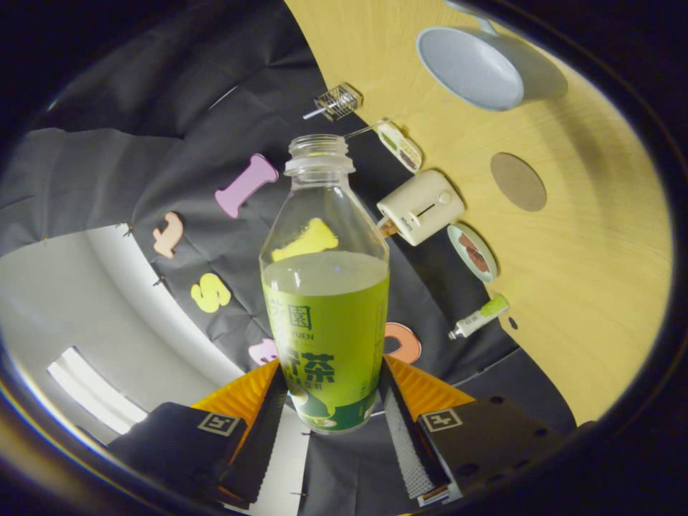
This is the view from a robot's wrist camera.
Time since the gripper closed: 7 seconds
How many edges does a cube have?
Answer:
Twelve edges
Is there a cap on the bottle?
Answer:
No, its top is open.
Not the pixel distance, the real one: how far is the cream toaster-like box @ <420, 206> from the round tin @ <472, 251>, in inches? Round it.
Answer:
10in
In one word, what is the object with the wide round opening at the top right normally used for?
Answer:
Holding
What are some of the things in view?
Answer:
A bottle held by a gripper, a blue-grey cup or bowl, a cream box, a small tube, a brown disc and several colourful flat shapes are in view.
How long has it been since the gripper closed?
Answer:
7 seconds
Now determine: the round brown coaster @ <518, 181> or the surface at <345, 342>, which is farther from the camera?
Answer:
the round brown coaster @ <518, 181>
